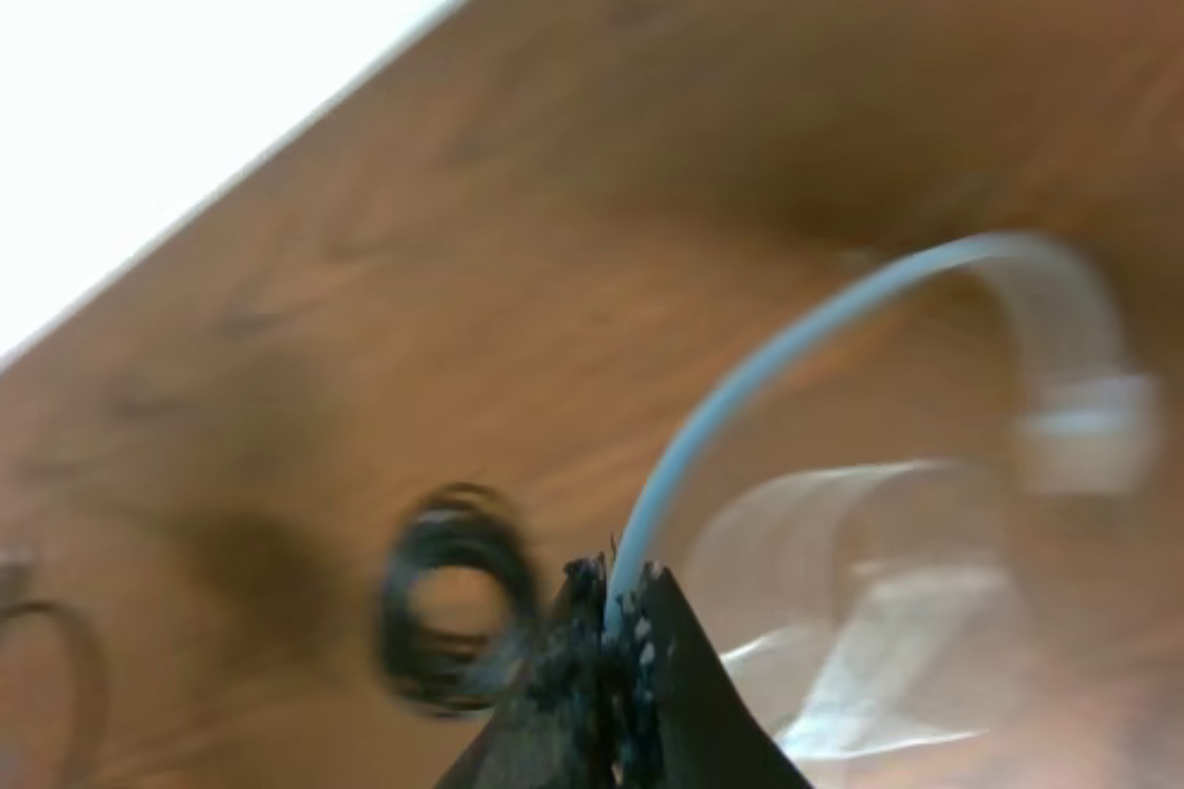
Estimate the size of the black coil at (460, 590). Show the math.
True size ≈ 12.3 cm
Opposite edges: (460, 483), (460, 714)
Size in the image = 714 - 483 = 231 px
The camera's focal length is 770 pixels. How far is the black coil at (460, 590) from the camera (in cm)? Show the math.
Depth = focal length × true size / size in the image = 770 × 12.3 / 231 = 41.0 cm
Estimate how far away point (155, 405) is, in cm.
53.3
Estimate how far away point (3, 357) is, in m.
0.597
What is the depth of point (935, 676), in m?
0.342
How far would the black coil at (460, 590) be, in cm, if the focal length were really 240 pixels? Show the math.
Depth = focal length × true size / size in the image = 240 × 12.3 / 231 = 12.8 cm
